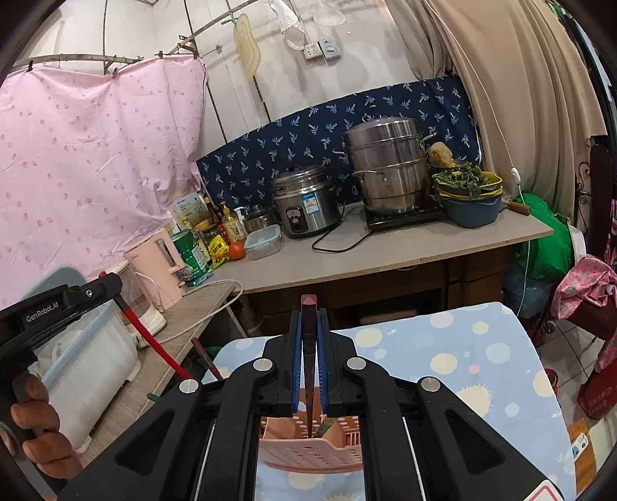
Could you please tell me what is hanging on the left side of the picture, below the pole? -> It is a pink patterned cloth hung up like a curtain.
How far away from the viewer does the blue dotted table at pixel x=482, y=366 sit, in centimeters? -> Around 28.1 centimetres.
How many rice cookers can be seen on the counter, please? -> One rice cooker.
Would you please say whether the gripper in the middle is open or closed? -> It is closed.
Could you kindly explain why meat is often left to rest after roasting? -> Resting lets the juices settle back through the meat, so it stays moist when it is cut.
